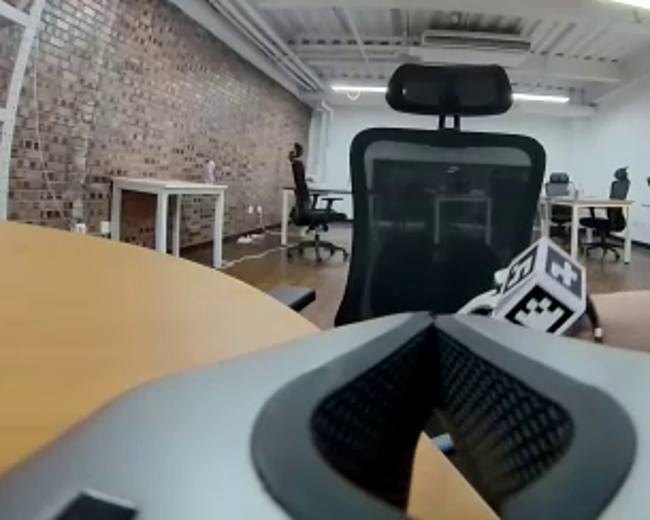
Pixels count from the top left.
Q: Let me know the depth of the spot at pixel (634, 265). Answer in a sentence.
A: Looking through the camera, the spot at pixel (634, 265) is about 2.41m away.
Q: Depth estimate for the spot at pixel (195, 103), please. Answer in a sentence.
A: From where the picture was taken, the spot at pixel (195, 103) is about 2.90m away.
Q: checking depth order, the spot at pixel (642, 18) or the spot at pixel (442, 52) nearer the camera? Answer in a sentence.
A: Looking at the spot at pixel (642, 18) and the spot at pixel (442, 52), the camera sits closer to the spot at pixel (642, 18).
